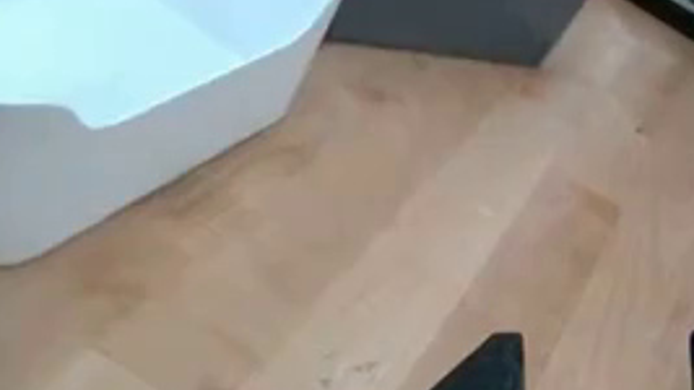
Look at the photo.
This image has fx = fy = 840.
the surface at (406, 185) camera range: 415 millimeters
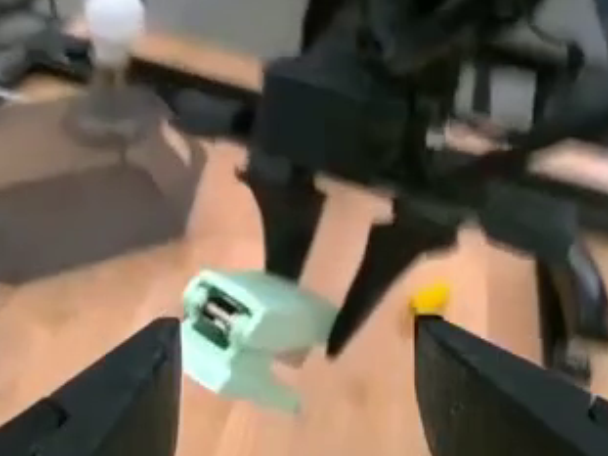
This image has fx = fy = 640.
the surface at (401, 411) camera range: 475 millimeters
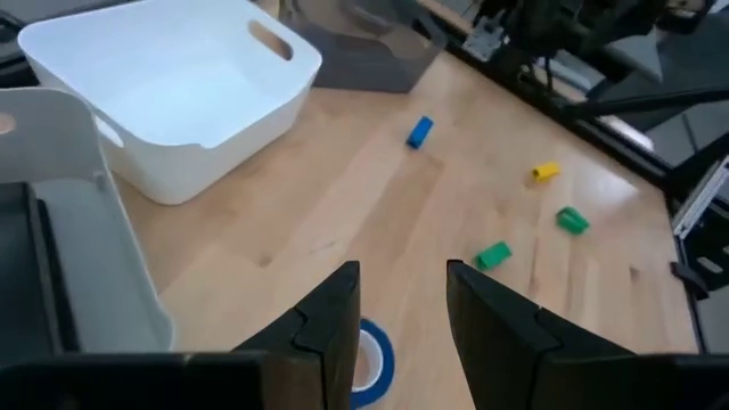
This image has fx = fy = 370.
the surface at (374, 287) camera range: 323 millimeters
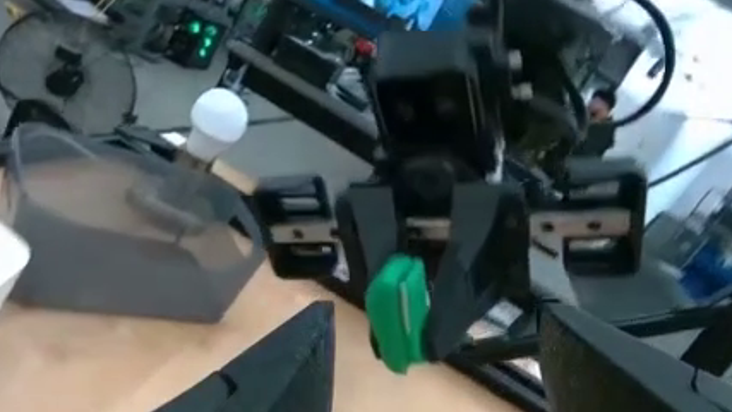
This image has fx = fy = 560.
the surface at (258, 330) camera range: 514 millimeters
